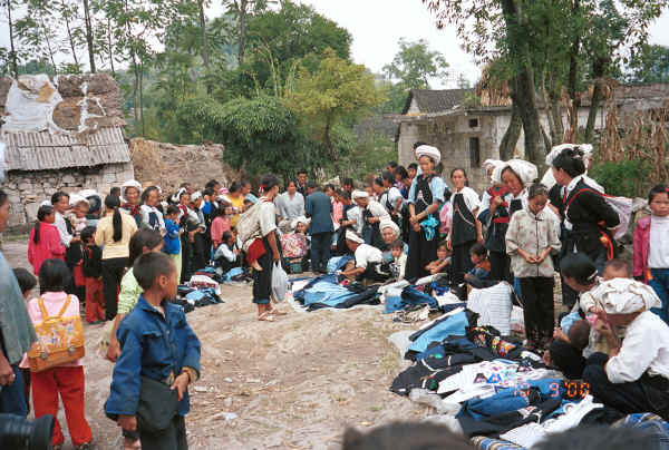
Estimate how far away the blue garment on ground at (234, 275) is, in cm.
1071.1
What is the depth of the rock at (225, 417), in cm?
469.9
